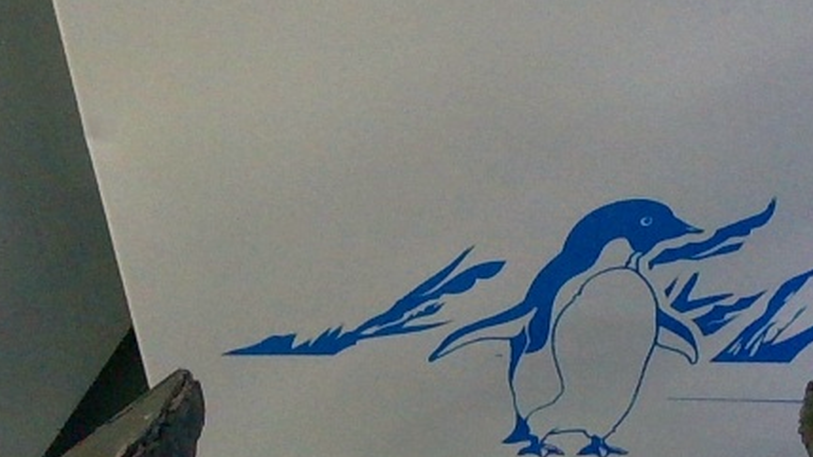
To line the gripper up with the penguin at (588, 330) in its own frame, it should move 5.1 cm right and 10.6 cm down.
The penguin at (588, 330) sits 19.9 cm from the gripper's fingertips.
